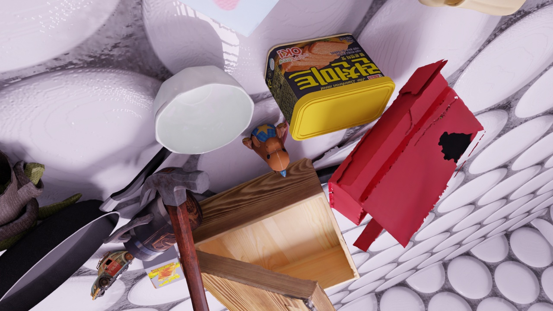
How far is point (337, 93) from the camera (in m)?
0.461
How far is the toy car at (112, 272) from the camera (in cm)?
71.1
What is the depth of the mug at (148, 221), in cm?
62.0
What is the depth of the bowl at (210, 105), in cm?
46.5
